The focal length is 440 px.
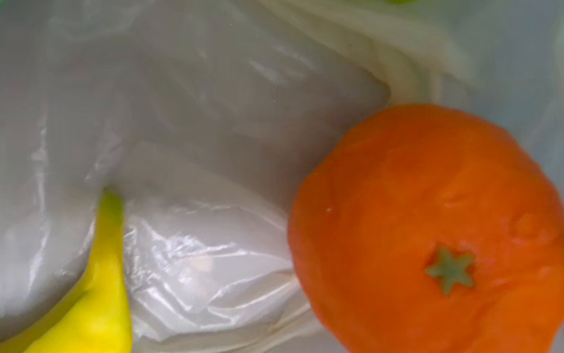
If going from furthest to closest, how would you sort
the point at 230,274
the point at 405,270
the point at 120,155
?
the point at 230,274
the point at 120,155
the point at 405,270

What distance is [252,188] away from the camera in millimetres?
158

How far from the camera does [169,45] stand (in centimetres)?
13.6

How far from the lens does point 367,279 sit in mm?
122

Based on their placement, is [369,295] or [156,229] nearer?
[369,295]

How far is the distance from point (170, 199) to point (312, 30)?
7.1 cm

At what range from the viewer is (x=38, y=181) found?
0.437 feet

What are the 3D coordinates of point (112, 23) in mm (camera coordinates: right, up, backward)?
(-53, 45, -129)

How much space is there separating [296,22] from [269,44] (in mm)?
11

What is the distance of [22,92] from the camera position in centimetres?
12.5

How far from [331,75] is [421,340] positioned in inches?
3.12

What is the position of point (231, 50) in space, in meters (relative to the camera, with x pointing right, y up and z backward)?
(-0.017, 0.038, -0.143)

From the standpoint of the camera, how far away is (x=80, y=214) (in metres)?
0.140

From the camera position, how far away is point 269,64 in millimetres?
148

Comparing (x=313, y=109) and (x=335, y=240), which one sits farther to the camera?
(x=313, y=109)

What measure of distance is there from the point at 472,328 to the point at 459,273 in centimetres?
1.3

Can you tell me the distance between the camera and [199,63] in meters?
0.141

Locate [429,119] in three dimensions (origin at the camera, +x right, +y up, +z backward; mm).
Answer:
(36, 14, -127)

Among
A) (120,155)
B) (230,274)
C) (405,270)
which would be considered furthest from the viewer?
(230,274)

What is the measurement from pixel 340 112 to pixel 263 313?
7.5cm

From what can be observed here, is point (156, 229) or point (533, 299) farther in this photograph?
point (156, 229)

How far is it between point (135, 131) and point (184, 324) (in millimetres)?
71

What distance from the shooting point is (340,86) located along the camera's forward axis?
0.157m
